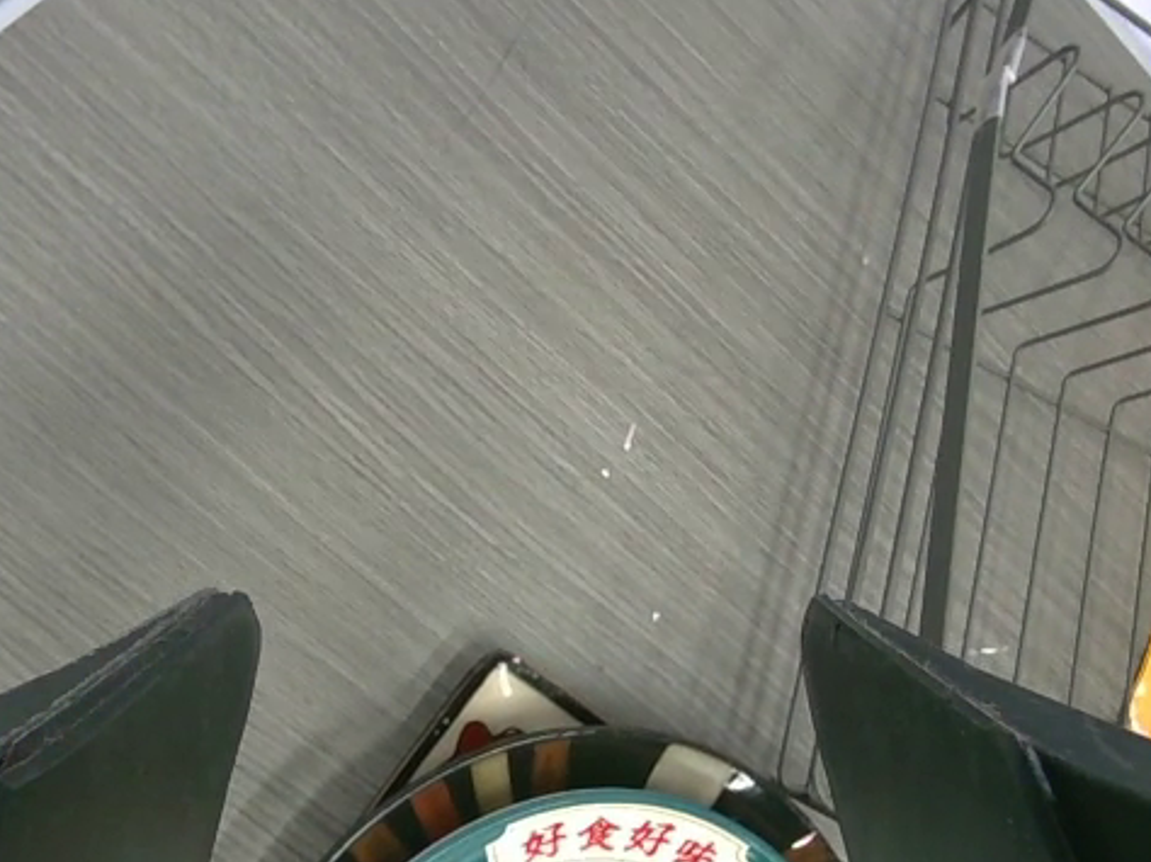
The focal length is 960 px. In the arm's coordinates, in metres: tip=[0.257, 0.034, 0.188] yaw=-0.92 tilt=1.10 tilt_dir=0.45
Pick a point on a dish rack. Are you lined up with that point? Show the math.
Dish rack: pixel (1018, 474)
Going straight down, the gripper lands at: (335, 648)
Offset right in the picture ≈ 0.299 m
Offset up in the picture ≈ 0.080 m
Picture right, in the arm's axes = (cos(yaw), sin(yaw)) = (cos(-0.92), sin(-0.92)) = (0.606, -0.796)
Picture up, in the arm's axes = (-sin(yaw), cos(yaw)) = (0.796, 0.606)
Move = offset right * picture right + offset up * picture up = 0.299 * (0.606, -0.796) + 0.080 * (0.796, 0.606) = (0.245, -0.190) m
Goal = tip + move = (0.257, 0.034) + (0.245, -0.190) = (0.502, -0.156) m
Length of the move = sqrt(0.245^2 + (-0.190)^2) = 0.310 m
Lined up (within 0.02 m)? 0.310 >= 0.02, so no
